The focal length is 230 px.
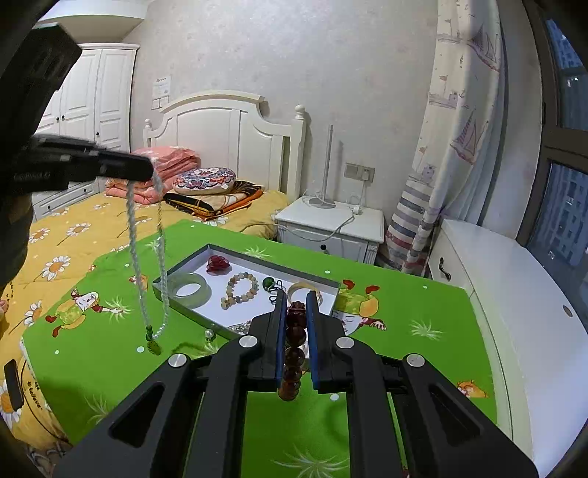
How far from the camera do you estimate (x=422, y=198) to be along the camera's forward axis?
86.6 centimetres

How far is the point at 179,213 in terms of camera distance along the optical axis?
109.3 centimetres

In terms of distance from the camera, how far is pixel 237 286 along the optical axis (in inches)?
15.68

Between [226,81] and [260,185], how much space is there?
83.2 centimetres

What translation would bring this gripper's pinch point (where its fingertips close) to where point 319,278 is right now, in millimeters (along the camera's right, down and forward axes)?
(41, 26, 265)

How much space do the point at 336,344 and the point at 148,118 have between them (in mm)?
2417

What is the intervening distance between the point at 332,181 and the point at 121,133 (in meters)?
2.203

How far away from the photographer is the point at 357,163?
1.225 metres

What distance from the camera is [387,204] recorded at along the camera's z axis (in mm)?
1258

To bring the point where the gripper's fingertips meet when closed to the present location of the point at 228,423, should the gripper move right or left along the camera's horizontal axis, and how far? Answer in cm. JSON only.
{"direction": "left", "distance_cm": 1.8}

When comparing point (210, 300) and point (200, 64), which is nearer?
point (210, 300)

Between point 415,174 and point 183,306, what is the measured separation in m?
0.991

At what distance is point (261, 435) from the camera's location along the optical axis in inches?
7.06

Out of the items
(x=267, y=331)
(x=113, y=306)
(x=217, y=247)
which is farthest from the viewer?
(x=217, y=247)

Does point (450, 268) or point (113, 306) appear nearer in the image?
point (113, 306)

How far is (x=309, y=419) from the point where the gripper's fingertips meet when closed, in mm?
180

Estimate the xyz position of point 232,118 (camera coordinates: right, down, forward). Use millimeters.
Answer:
(-417, -828, 1306)

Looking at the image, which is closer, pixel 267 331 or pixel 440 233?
pixel 267 331

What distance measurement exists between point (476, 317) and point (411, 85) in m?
1.209

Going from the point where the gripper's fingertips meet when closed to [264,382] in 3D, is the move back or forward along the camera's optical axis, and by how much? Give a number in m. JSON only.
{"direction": "back", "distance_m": 0.064}

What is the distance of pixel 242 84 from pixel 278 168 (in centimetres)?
66.0

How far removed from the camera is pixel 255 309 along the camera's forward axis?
0.355m

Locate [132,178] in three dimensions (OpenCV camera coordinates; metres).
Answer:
(-0.112, -0.044, 0.121)

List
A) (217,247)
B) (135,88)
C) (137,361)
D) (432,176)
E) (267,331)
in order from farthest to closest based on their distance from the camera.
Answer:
1. (135,88)
2. (432,176)
3. (217,247)
4. (137,361)
5. (267,331)

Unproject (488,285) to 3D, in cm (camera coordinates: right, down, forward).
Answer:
(40.0, 8.7, 33.7)

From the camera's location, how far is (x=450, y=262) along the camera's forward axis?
22.37 inches

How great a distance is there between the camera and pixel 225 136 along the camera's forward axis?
4.535ft
